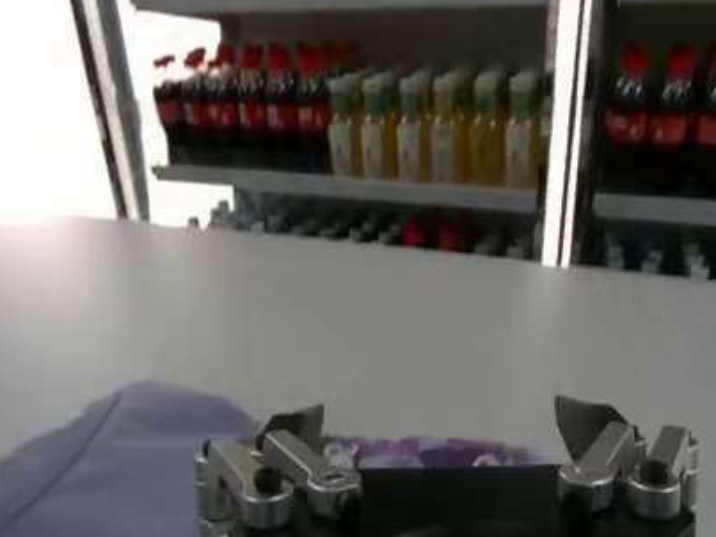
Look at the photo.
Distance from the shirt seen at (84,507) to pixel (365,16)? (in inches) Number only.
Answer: 52.1
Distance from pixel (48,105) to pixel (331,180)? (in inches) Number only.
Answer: 63.9
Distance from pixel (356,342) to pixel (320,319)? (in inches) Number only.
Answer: 2.2
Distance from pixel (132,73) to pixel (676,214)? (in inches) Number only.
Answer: 75.0
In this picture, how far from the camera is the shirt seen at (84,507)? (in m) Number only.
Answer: 0.337
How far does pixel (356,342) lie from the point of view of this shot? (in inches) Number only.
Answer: 18.9
